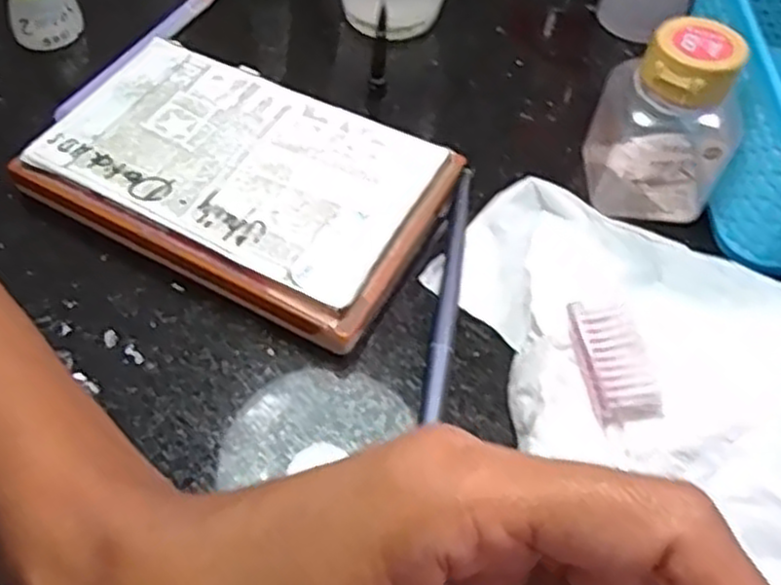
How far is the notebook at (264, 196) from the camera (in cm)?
30.1
